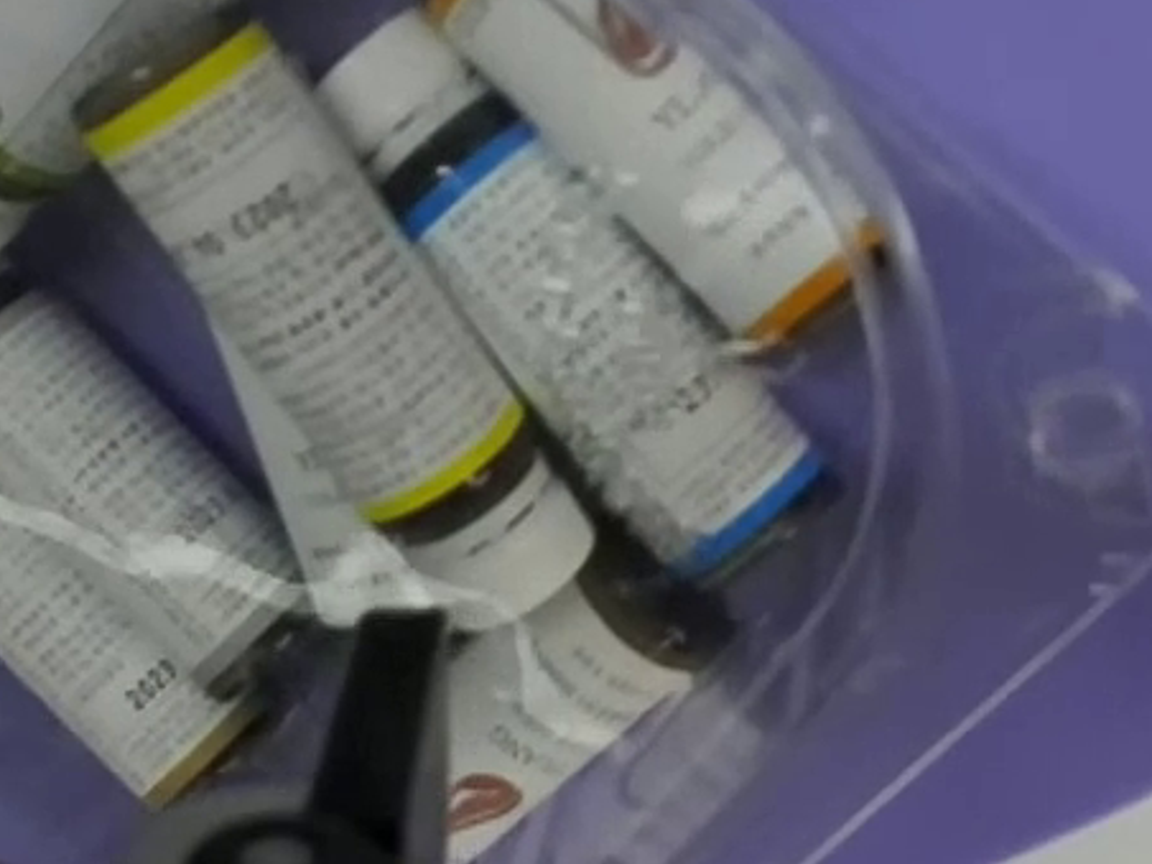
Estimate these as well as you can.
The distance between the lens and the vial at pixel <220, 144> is 208 millimetres.
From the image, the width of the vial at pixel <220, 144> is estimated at 24 millimetres.
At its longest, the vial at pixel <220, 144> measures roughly 80 millimetres.
